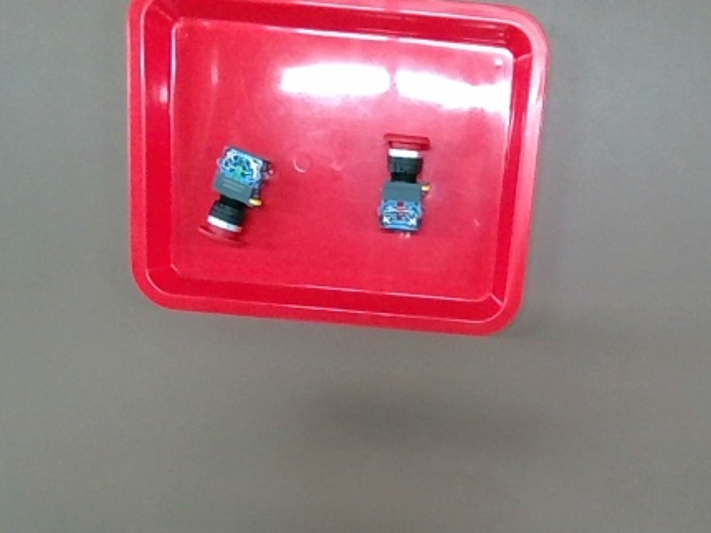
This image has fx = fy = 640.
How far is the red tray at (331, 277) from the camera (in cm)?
51.9
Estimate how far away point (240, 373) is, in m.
0.59
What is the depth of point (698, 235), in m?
0.56
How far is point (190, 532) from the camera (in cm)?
62.6
